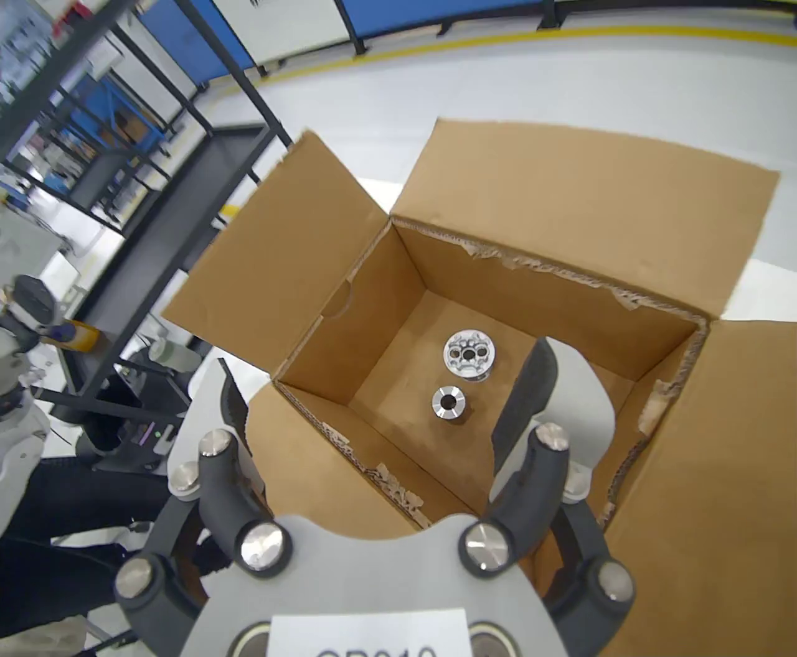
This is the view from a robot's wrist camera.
### open gripper how much for the smaller metal cylinder at x=449, y=404? [mm] Reply in plain English.
To grasp the smaller metal cylinder at x=449, y=404, the gripper must open about 38 millimeters.

### If I'm looking through this camera, how far away is the smaller metal cylinder at x=449, y=404? [mm] Reply in plain English.
From the lens, the smaller metal cylinder at x=449, y=404 is about 351 millimeters away.

### is the round metal hub at x=469, y=352 over 30 millimeters wide
(Y/N)
Y

